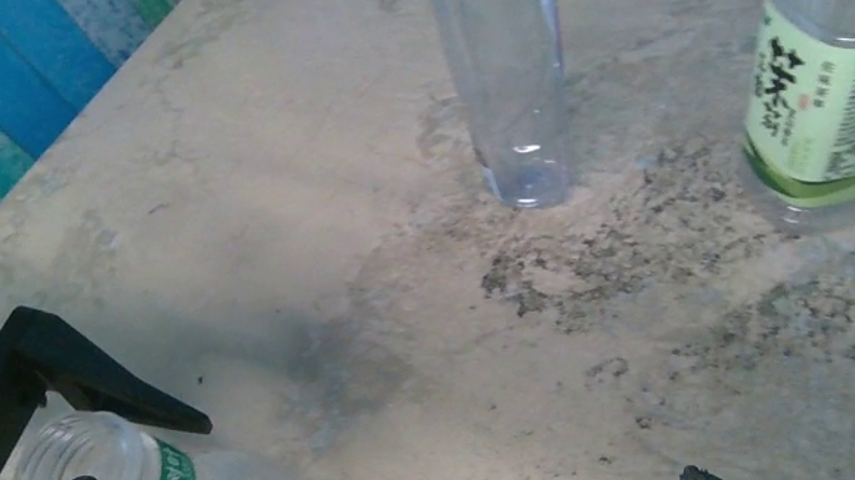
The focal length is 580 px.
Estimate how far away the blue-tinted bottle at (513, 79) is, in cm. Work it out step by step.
True size ≈ 5.3 cm
Edge pixels: (455, 85), (561, 75)
Apparent size = √((561 - 455)² + (85 - 75)²) = 106 px
Depth = focal length · true size / apparent size = 580 · 5.3 / 106 = 29.0 cm
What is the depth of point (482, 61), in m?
0.278
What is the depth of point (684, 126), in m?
0.359
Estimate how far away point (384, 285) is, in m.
0.382
